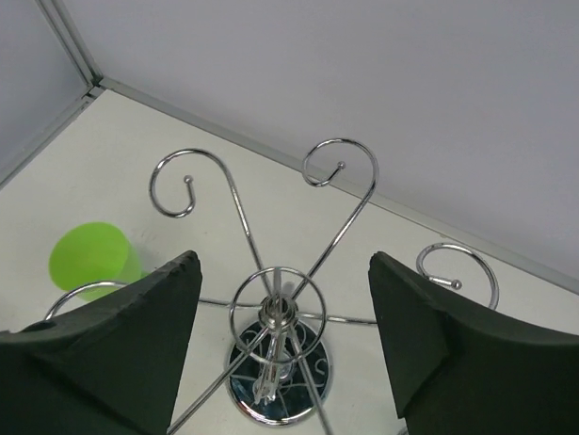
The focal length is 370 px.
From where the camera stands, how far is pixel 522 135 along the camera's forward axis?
42.9cm

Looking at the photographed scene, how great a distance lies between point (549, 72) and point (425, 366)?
39.6 centimetres

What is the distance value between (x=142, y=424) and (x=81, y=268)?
386mm

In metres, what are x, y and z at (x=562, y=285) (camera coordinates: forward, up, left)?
(0.577, -0.109, -0.434)

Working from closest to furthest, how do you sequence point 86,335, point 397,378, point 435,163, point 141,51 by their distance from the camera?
1. point 86,335
2. point 397,378
3. point 435,163
4. point 141,51

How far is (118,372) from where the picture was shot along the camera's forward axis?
0.256ft

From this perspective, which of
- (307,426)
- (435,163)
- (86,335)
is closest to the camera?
(86,335)

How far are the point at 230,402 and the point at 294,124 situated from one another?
42.3cm

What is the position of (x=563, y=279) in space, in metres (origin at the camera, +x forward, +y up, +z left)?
(0.583, -0.099, -0.440)

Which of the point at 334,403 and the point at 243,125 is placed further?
the point at 243,125

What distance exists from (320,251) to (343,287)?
0.066m

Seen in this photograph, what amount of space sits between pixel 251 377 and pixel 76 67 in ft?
2.247

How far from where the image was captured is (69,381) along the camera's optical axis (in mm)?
61

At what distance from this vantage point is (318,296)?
1.771 feet

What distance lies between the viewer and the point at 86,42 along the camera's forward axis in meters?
0.688

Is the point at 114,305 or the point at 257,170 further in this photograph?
the point at 257,170

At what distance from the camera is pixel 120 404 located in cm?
7.9

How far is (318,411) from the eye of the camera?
18.57 inches

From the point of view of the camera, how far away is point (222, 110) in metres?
0.661

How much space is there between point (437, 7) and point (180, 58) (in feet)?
1.342

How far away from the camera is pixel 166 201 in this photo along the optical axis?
613 millimetres

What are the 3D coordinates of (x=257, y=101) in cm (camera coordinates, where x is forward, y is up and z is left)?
(59.6, 18.9, 5.2)

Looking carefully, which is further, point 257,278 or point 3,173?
point 3,173
